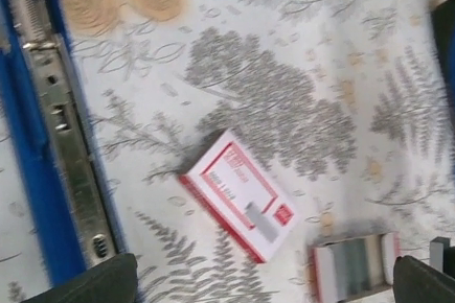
Input: Farther one, the blue stapler seen at [52, 138] or the box seen at [237, 191]?
[a] the box
[b] the blue stapler
Output: [a] the box
Input: distance from the blue stapler seen at [52, 138] to the box seen at [237, 191]?
[a] 4 inches
[b] 2 inches
Output: [a] 4 inches
Input: What is the longest measurement of the box seen at [237, 191]?
[a] 3 inches
[b] 2 inches
Output: [a] 3 inches
